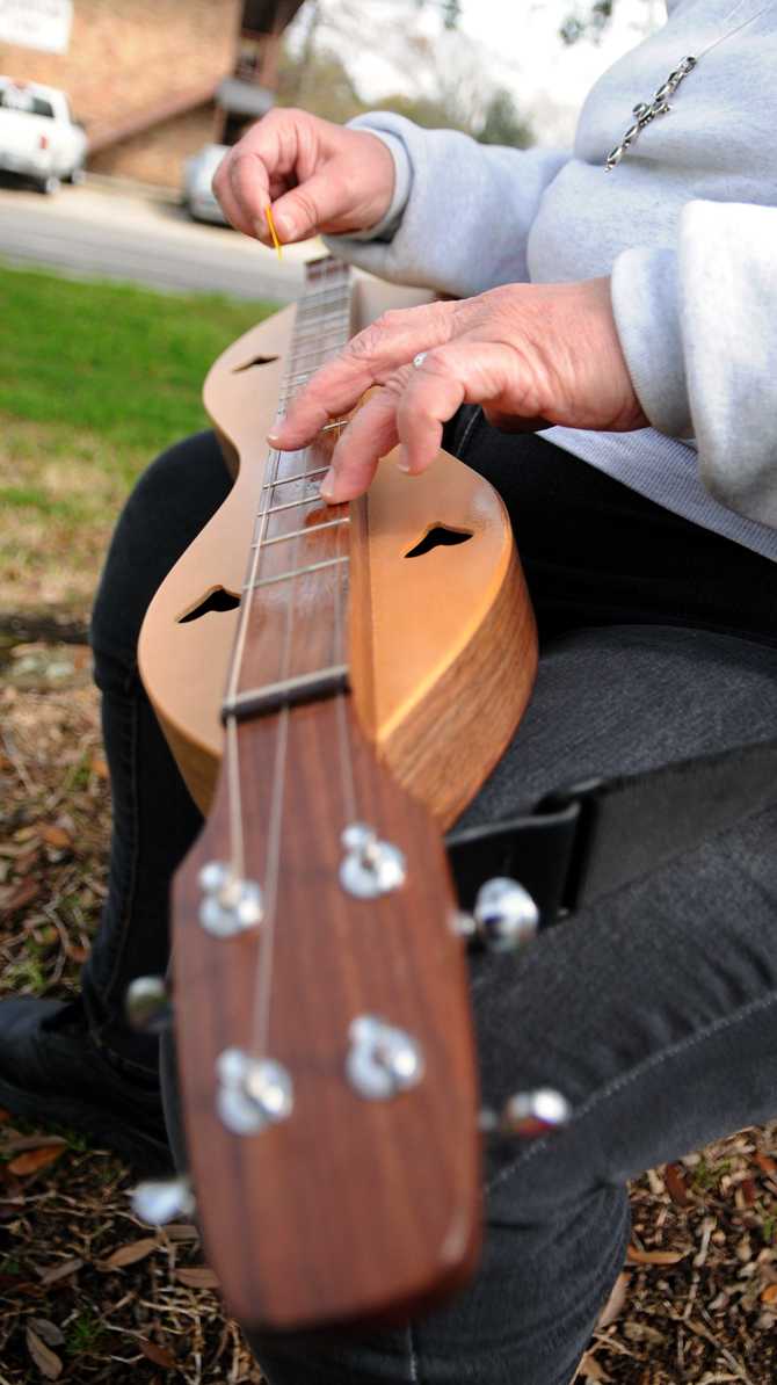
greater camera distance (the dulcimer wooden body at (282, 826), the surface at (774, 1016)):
the surface at (774, 1016)
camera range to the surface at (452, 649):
66.3 cm
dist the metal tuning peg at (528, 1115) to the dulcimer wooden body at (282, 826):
12.7 cm
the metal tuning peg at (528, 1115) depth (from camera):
51.4 cm
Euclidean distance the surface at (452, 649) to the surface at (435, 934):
16.7 cm
